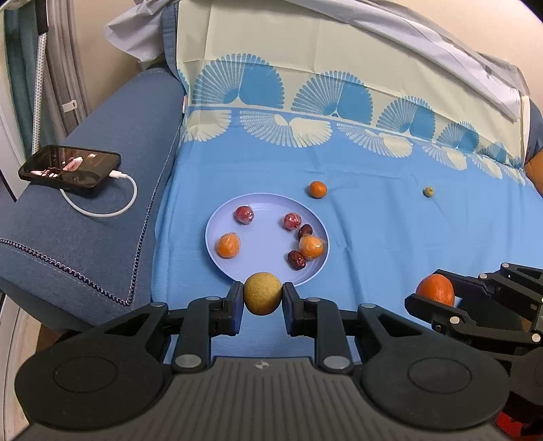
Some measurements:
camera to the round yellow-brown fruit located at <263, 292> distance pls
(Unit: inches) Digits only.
5.2
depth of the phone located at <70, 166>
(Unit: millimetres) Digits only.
252
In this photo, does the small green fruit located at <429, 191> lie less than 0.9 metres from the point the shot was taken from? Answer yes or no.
Yes.
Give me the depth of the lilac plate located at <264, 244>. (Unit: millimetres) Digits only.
418
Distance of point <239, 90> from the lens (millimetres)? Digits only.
649
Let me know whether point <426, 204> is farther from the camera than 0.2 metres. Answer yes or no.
Yes.
